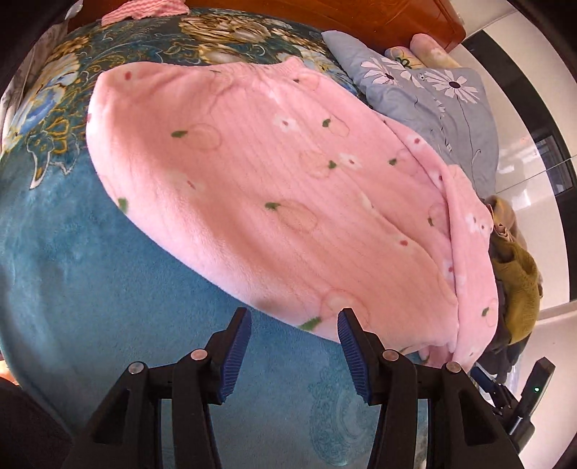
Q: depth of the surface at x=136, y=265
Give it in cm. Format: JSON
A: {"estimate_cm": 12.9}
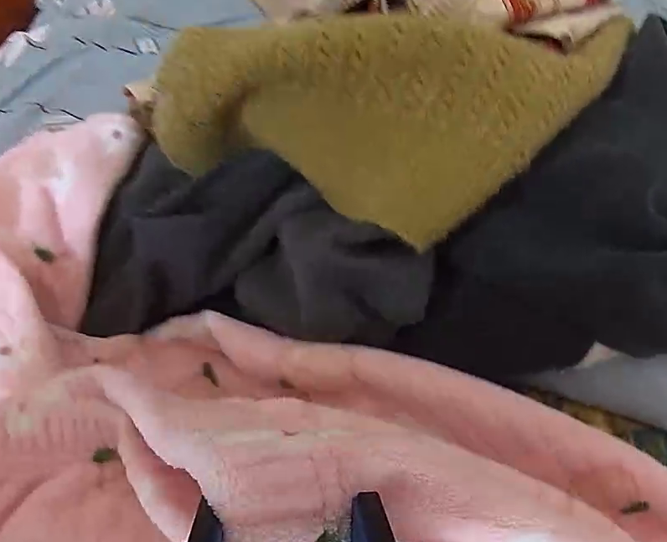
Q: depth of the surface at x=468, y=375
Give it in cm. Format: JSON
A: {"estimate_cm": 25.5}
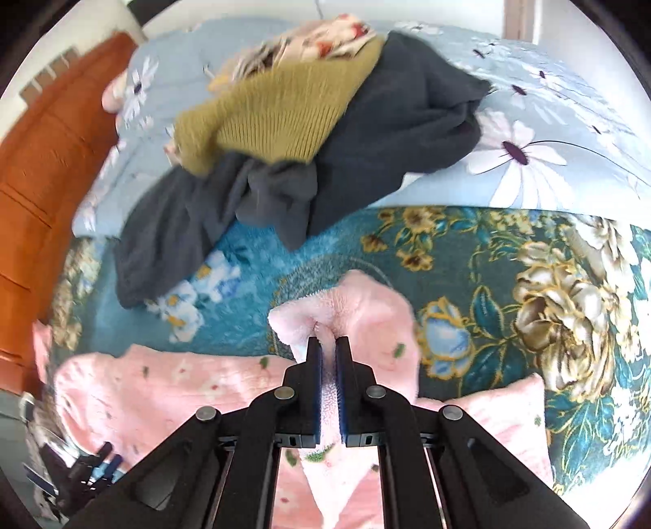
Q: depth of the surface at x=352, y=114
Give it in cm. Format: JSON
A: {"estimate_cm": 23.5}
